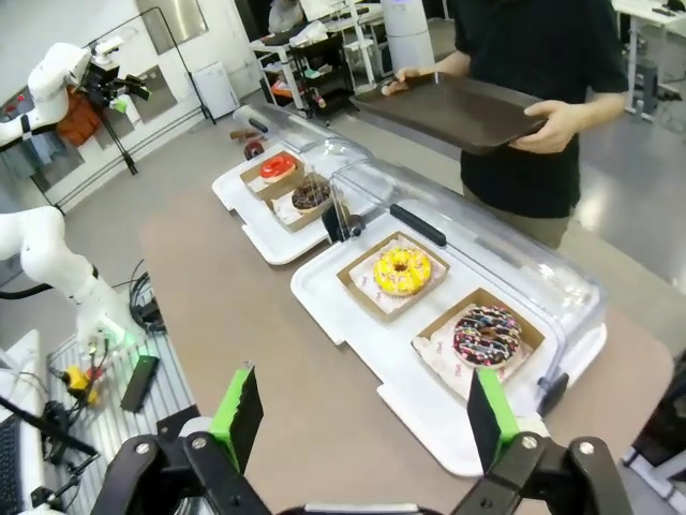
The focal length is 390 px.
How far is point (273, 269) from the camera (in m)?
0.75
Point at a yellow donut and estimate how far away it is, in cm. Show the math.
Location: (403, 268)
Opposite edges: (374, 271), (431, 271)
Size in the image = 431 - 374 = 57 px
Actual size ≈ 9.3 cm
Depth = focal length · actual size / size in the image = 390 · 9.3 / 57 = 63.6 cm
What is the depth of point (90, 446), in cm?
60.9
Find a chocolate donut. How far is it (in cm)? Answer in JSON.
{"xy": [487, 333], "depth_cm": 51.1}
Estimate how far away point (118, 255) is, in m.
2.55
